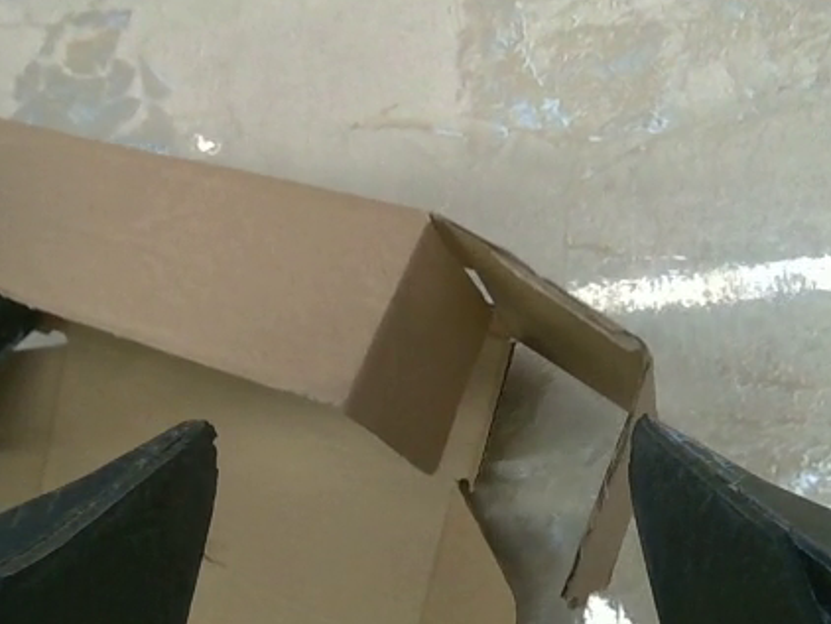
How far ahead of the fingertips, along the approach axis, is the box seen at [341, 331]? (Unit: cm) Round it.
The box seen at [341, 331]: 3 cm.
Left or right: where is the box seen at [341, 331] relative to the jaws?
left
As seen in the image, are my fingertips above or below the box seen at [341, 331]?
In the image, the fingertips are below the box seen at [341, 331].
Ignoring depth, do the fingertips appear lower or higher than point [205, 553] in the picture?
In the picture, the fingertips appear higher than point [205, 553].
